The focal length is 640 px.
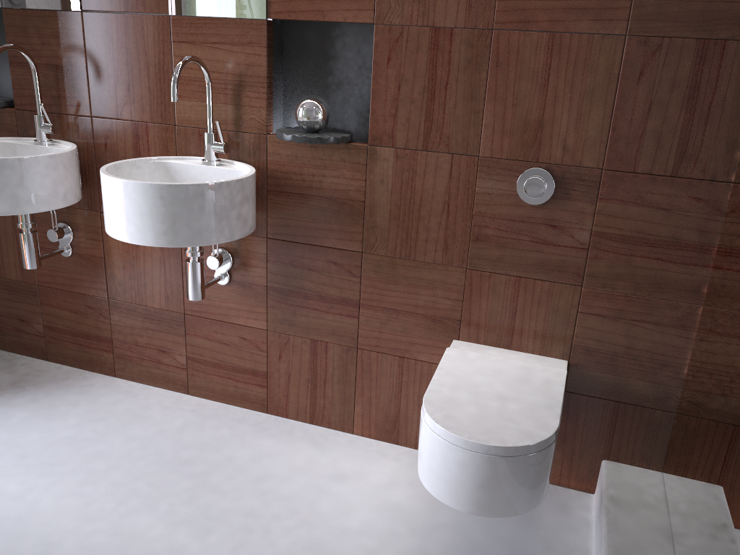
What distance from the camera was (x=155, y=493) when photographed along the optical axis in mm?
1803

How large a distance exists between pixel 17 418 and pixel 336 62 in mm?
1548

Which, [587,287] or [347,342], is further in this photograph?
[347,342]

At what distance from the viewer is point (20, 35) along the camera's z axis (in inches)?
81.5

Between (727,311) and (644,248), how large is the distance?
299 millimetres

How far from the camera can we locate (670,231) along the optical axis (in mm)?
1611

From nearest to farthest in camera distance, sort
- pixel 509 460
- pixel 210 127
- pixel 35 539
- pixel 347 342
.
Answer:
pixel 509 460
pixel 35 539
pixel 210 127
pixel 347 342

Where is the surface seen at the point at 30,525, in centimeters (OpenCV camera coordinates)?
(-88, 64, 166)

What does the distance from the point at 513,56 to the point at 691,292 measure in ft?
2.47

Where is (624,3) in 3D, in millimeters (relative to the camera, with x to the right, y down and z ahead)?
(595, -639, 1498)

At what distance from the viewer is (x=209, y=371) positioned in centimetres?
224

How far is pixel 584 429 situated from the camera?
6.06ft

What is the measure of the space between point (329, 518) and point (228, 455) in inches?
16.6

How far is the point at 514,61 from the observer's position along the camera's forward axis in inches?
63.5

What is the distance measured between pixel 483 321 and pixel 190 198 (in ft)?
2.89

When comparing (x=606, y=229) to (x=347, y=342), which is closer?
(x=606, y=229)

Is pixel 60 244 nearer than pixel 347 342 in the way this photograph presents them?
No

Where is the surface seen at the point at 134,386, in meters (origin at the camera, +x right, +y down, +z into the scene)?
(-0.86, 0.40, 2.35)

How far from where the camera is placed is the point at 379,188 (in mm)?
1836

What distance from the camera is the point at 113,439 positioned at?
2033 millimetres

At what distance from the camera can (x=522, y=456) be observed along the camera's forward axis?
1.37 metres

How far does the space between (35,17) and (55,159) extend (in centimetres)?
51

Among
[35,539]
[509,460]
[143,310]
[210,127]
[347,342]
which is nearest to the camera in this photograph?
[509,460]
